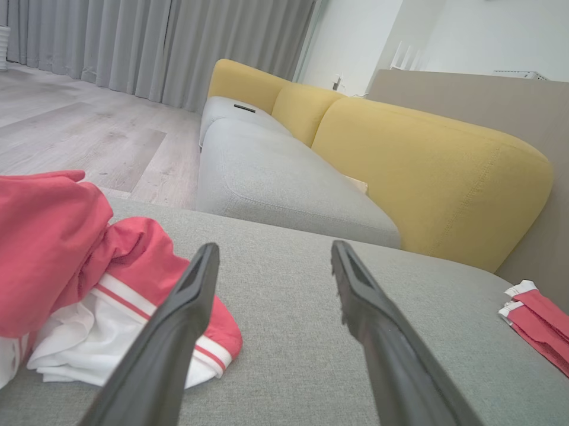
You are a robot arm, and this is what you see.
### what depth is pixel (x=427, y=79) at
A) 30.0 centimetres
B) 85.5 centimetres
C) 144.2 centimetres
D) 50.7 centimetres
C)

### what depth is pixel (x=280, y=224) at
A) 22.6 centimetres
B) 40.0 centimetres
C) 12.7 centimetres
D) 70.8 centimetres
D)

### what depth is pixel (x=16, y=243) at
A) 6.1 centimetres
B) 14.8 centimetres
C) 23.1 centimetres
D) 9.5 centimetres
B)

